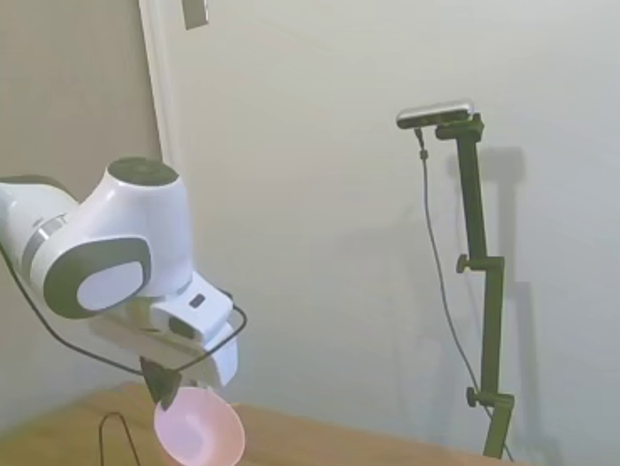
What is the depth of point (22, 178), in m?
0.68
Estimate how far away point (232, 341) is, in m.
0.74
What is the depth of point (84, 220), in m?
0.61
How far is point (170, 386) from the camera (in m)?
0.82
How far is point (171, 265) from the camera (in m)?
0.68
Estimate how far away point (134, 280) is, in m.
0.64
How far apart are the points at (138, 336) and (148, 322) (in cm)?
6.9
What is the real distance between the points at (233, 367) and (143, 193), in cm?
24.1
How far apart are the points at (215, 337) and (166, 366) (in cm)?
10.4
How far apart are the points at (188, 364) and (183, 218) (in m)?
0.18
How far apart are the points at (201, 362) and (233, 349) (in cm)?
3.9
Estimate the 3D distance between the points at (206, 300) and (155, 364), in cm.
13.4
